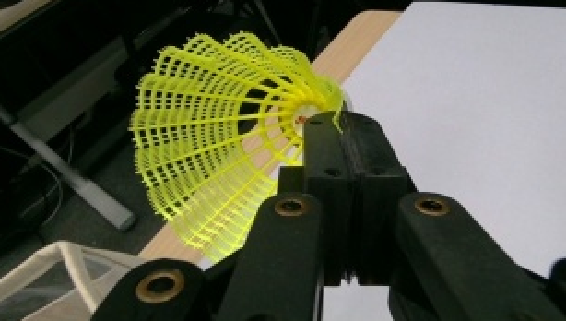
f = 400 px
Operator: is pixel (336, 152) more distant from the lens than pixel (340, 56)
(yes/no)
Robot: no
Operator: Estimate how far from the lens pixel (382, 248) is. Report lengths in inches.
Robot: about 3.3 inches
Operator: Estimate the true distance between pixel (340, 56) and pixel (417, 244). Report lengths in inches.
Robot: about 22.4 inches
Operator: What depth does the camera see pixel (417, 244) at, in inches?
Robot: about 2.6 inches
